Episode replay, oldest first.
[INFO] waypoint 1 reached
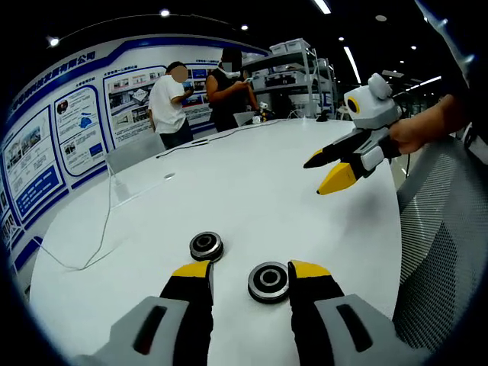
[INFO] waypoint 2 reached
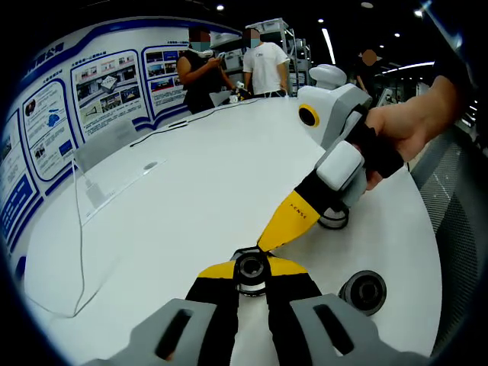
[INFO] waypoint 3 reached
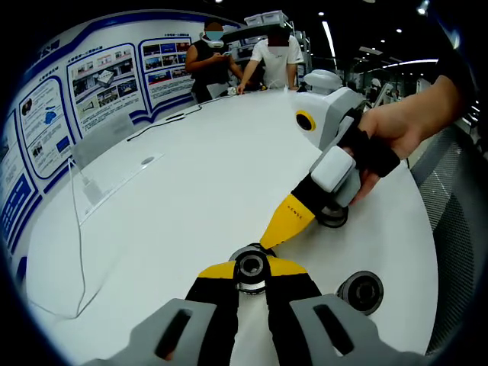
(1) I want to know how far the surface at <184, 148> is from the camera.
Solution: The surface at <184, 148> is at a depth of 38.1 centimeters.
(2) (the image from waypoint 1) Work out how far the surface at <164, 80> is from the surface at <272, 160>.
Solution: As the crow flies, the surface at <164, 80> to the surface at <272, 160> is 149.4 centimeters.
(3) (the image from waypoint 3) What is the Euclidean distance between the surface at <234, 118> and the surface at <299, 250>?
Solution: The vector from the surface at <234, 118> to the surface at <299, 250> has a length of 51.5 centimeters.
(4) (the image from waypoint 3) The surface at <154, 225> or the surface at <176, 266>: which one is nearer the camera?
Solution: Of the surface at <176, 266> and the surface at <154, 225>, the one nearer the lens is the surface at <176, 266>.
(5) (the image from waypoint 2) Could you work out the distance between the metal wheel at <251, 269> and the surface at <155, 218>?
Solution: The surface at <155, 218> lies at a distance from the metal wheel at <251, 269> of about 16.5 centimeters.
